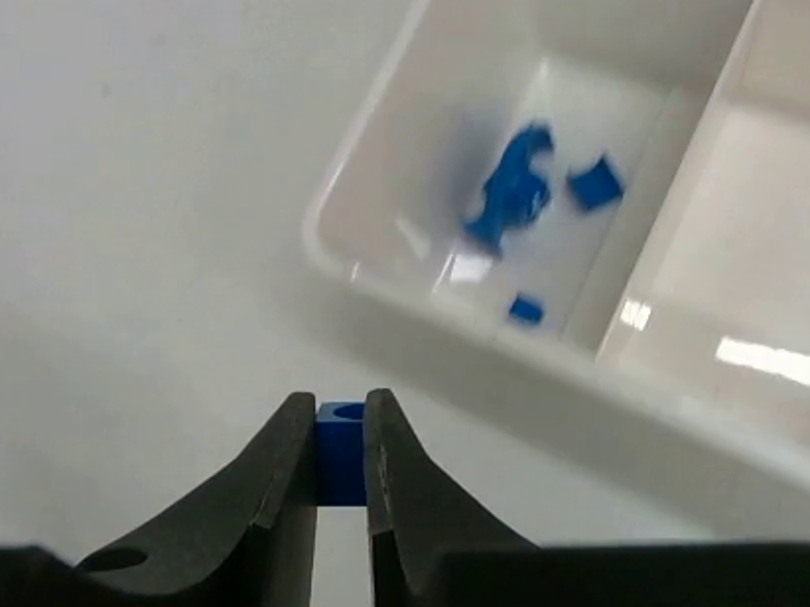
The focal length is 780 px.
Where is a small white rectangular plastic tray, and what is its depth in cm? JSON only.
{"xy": [775, 64], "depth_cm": 25.9}
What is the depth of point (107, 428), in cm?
34.1
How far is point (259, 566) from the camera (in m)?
0.07
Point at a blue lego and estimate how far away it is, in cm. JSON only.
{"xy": [517, 194], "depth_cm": 28.3}
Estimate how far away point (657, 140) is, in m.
0.29
